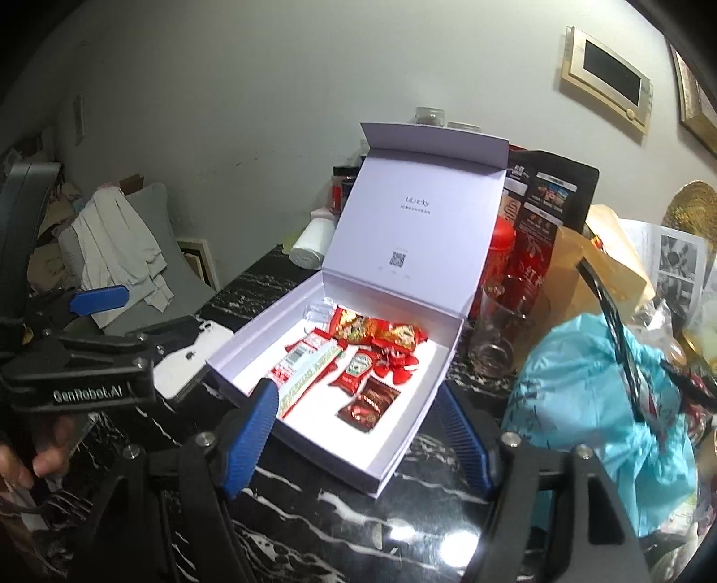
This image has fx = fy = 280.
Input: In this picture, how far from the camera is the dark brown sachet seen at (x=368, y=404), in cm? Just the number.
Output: 28.6
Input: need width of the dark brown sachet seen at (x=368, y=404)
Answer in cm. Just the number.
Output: 3.5
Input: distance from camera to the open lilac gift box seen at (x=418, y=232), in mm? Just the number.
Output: 367
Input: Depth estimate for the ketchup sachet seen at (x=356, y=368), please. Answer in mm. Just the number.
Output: 329
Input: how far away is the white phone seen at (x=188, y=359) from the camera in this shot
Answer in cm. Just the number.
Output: 33.9
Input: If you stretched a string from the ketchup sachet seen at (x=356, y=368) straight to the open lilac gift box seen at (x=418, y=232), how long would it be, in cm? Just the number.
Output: 20.1
